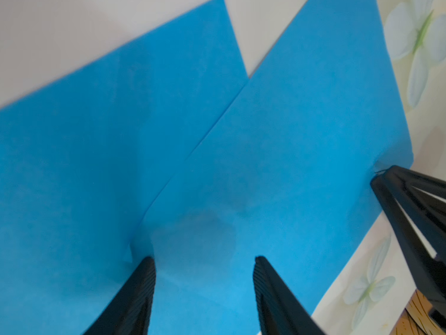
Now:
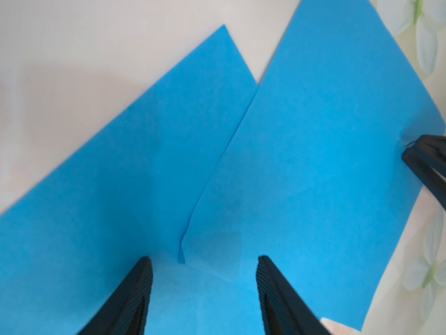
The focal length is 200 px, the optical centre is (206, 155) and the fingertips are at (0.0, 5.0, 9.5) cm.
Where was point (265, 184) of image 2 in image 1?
[234, 185]
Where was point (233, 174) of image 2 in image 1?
[204, 171]
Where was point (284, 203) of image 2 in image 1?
[250, 211]
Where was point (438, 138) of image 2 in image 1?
[407, 171]
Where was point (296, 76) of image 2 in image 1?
[290, 79]
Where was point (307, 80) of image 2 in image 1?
[300, 85]
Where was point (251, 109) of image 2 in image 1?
[235, 104]
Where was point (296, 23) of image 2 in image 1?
[301, 18]
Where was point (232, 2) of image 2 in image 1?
out of view
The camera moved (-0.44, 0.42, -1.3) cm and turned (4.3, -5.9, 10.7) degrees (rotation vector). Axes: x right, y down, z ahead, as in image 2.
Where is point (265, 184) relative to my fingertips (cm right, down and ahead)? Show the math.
Same point in image 1: (234, 185)
Lens distortion: small
Corrected for the turn = (234, 185) rotated by (-4.3, 5.9, -10.7) degrees = (263, 193)
Disparity in y = 193 - 184 = 9 px, too small to triangulate
Depth by eye ≈ 11.3 cm
Right of the camera = (x - centre x) · depth / focal length = (265 - 206) · 11.3 / 200 = 3.3 cm
Down from the camera = (y - centre y) · depth / focal length = (184 - 155) · 11.3 / 200 = 1.6 cm
Offset = (right, down, depth) - fingertips = (3.3, 1.6, 11.3) - (0.0, 5.0, 9.5) = (3.3, -3.4, 1.8) cm
Between the fingers? no
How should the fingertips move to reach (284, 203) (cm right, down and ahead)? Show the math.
Same point in image 1: (250, 211)
Lens distortion: small
Corrected for the turn = (250, 211) rotated by (-4.3, 5.9, -10.7) degrees = (285, 218)
Disparity in y = 218 - 203 = 15 px
Pixels from centre = 218 - 155 = 63 px
Depth = (focal length · move down - pixels from centre · move ahead) / disparity = (200 · 0.42 - 63 · (-1.3)) / 15 = (84 - (-81.9)) / 15 = 165.9 / 15 = 11.1 cm
Right of the camera ≈ 4.3 cm
Down from the camera ≈ 2.5 cm
Offset = (right, down, depth) - fingertips = (4.3, 2.5, 11.1) - (0.0, 5.0, 9.5) = (4.3, -2.5, 1.6) cm
Between the fingers? no
